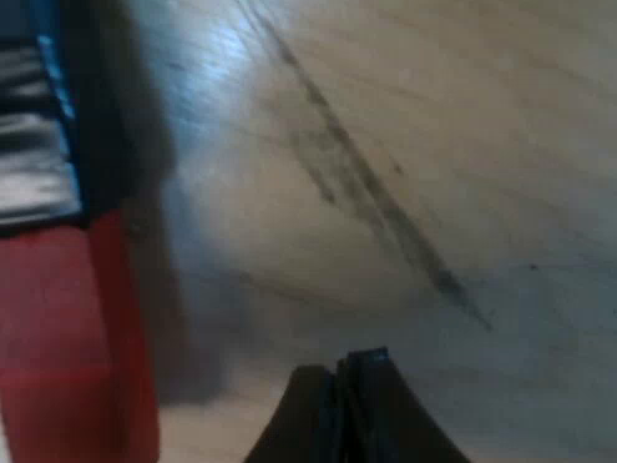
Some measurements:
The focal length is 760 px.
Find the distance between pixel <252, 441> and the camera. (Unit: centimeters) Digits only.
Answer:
15.1
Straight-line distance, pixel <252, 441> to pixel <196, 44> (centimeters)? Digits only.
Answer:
7.7
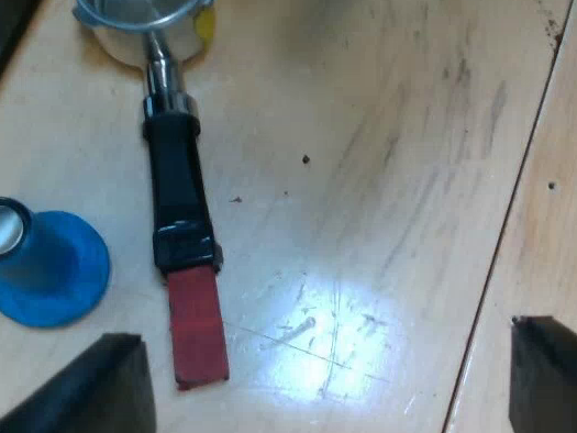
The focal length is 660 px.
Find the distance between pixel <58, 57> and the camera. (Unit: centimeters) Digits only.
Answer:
33.1
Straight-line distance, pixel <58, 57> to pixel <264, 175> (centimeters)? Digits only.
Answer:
11.5
